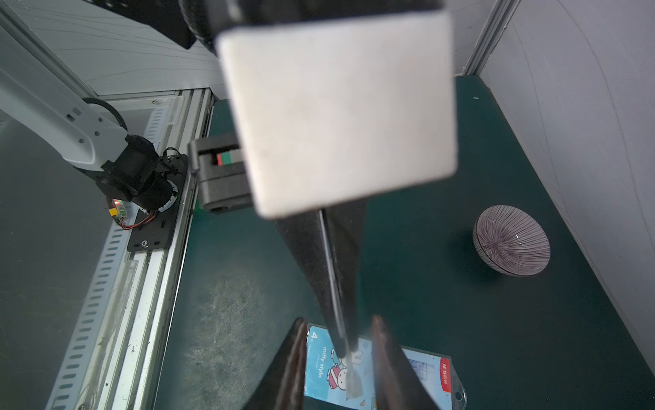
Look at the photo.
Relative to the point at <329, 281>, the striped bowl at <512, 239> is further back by 33.0 centimetres.
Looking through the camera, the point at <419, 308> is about 38.3 centimetres away.
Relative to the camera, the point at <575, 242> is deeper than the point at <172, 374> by 10.5 centimetres.
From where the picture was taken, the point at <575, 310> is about 38.6 centimetres away.
